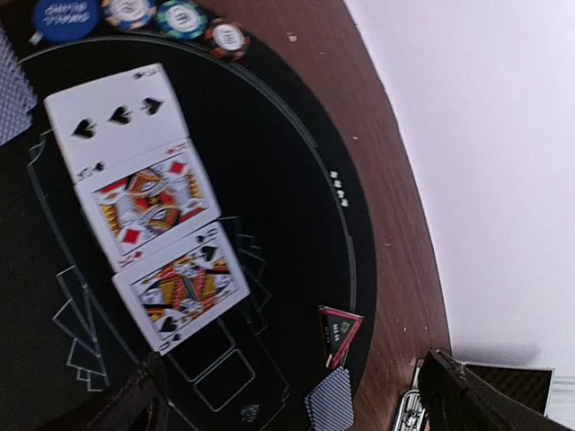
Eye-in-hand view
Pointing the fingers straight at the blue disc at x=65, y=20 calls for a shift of 15.3 centimeters left and 15.0 centimeters up.
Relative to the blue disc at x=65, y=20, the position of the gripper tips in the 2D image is lower.
